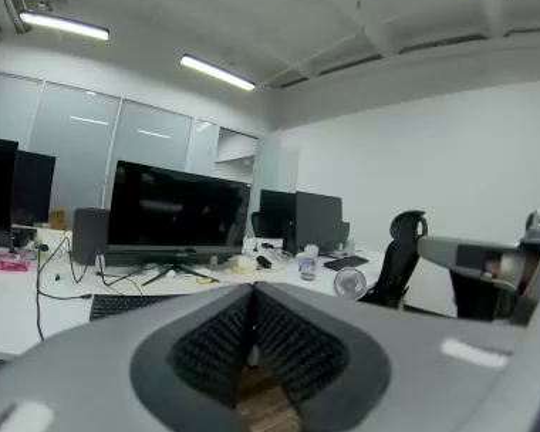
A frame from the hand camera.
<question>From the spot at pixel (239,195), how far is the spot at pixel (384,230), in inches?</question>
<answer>87in</answer>
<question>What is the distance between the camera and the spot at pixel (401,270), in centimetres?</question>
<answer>124cm</answer>
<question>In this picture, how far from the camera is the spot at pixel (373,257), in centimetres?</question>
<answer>171cm</answer>
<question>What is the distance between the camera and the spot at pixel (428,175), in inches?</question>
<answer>85in</answer>
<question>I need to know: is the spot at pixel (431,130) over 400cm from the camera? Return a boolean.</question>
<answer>false</answer>
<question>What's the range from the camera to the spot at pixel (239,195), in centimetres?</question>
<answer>100cm</answer>
